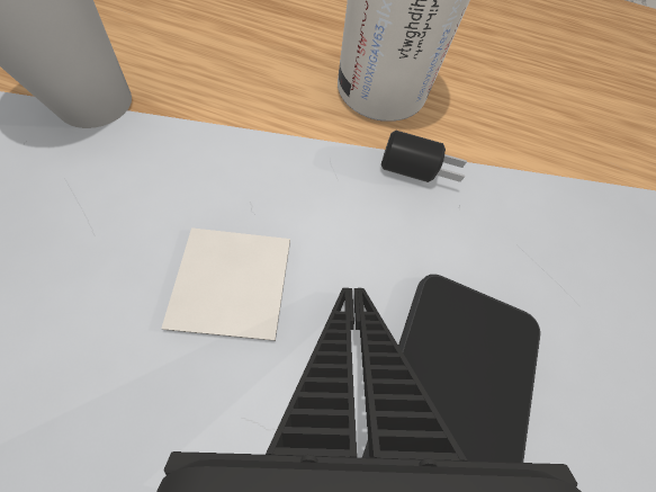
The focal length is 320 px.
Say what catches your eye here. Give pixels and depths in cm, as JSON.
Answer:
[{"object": "cup", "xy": [48, 42], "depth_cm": 16.3}, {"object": "can", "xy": [398, 37], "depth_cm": 18.5}, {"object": "charger", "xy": [419, 158], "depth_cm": 20.4}, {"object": "tile", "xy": [228, 285], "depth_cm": 18.0}, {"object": "phone", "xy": [474, 366], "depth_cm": 16.9}]

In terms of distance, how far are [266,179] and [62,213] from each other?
0.411 feet

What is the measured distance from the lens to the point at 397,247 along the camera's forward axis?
0.664 ft

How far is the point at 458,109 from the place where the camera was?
0.260 meters

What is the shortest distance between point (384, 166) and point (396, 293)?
0.287ft

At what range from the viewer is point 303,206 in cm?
20.9

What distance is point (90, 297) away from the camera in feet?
0.575

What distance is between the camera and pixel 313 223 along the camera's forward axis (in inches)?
8.05

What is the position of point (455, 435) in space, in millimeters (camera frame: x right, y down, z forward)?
(62, 91, 155)

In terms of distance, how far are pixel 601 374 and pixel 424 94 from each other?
0.687ft

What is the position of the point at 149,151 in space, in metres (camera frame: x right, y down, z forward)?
(-0.123, -0.065, 0.217)

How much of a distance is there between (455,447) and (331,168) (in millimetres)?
174

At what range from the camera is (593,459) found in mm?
163

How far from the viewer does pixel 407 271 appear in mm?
196

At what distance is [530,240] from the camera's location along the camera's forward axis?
0.212 metres
